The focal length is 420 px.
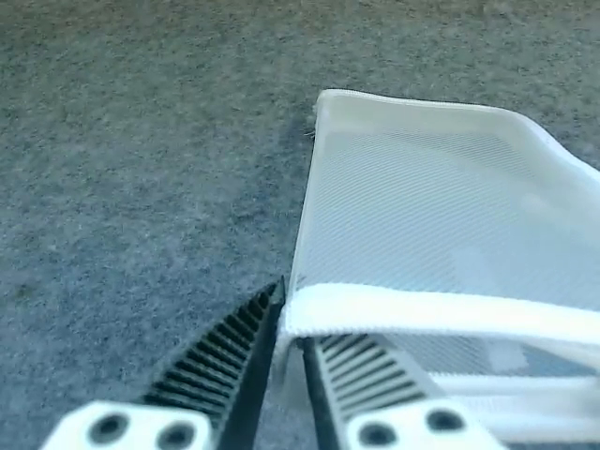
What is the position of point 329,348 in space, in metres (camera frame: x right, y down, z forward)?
(0.007, 0.029, 0.100)

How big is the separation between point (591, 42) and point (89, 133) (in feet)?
1.33

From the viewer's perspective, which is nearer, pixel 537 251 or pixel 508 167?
pixel 537 251

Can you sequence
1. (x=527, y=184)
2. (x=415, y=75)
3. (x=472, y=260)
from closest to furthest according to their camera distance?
(x=472, y=260)
(x=527, y=184)
(x=415, y=75)

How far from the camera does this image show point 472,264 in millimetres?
225

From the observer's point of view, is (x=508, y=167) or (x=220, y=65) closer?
(x=508, y=167)

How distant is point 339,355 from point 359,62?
0.984ft

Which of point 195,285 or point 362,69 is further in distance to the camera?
point 362,69

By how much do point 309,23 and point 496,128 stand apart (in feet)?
0.65

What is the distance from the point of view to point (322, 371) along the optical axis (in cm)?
9.2

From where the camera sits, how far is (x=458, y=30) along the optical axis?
364 mm

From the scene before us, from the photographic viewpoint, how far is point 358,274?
21.8 cm

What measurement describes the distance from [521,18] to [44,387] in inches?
17.46

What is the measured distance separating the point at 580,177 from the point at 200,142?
24.5cm

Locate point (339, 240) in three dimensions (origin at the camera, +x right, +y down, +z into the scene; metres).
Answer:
(0.021, 0.008, 0.234)

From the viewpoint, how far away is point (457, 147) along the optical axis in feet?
0.90

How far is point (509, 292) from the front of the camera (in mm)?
215

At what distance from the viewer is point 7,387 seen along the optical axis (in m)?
0.21

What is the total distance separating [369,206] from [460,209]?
0.05 meters

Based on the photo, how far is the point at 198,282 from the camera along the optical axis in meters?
0.24

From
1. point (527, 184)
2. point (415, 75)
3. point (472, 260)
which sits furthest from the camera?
point (415, 75)

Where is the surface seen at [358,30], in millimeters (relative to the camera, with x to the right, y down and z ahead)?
(50, -172, 371)

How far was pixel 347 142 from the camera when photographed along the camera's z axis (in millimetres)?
277
